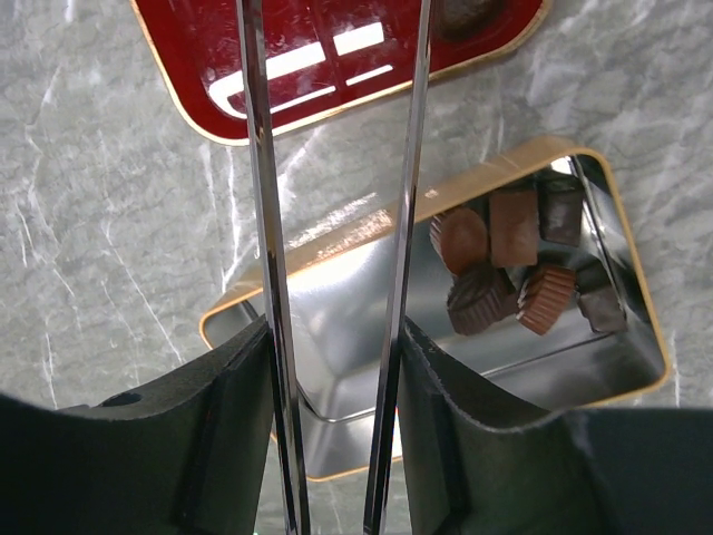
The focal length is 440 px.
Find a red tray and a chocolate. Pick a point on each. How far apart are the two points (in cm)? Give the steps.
Red tray: pixel (340, 55), depth ~ 19.7 cm
Chocolate: pixel (514, 206), depth ~ 19.7 cm
Difference across the image ~ 10.5 cm
Depth difference = 19.7 - 19.7 = 0.0 cm
Total distance = sqrt(difference across the image**2 + depth difference**2) = sqrt(10.5**2 + 0.0**2) = 10.5 cm
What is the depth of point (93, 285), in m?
0.272
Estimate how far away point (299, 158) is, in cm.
22.2
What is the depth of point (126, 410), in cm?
6.7
